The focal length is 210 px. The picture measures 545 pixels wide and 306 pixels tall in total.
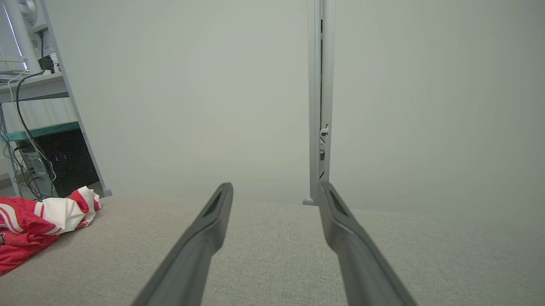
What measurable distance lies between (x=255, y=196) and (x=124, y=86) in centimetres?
64.5

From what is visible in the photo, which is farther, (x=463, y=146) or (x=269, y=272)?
(x=463, y=146)

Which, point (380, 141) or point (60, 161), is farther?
point (60, 161)

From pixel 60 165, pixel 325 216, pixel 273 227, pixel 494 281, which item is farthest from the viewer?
pixel 60 165

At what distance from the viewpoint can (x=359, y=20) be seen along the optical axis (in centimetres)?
54.3

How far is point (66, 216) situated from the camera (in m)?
0.389

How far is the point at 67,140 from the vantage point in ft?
5.035

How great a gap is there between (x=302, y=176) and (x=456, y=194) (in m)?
0.463

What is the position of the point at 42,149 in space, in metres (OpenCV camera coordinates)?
(-1.556, -0.131, 1.354)

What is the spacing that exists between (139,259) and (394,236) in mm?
406

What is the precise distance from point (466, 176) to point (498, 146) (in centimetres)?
10.8

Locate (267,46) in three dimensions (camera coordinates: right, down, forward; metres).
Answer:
(-0.015, -0.362, 0.618)

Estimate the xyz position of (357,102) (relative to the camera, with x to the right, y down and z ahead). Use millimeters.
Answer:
(249, -195, 612)

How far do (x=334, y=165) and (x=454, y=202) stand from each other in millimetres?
373

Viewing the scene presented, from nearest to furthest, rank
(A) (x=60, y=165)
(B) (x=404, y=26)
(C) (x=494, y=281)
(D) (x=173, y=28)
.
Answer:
(C) (x=494, y=281)
(B) (x=404, y=26)
(D) (x=173, y=28)
(A) (x=60, y=165)

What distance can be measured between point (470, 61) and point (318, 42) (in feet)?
1.269

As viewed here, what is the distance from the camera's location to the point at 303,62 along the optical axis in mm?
609

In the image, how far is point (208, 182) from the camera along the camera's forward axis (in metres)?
0.832

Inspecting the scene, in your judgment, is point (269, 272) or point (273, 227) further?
point (273, 227)

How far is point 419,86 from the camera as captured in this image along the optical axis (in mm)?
554

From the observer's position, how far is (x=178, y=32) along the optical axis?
66.3 cm

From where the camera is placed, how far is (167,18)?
655 mm

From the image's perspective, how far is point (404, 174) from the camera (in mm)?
640
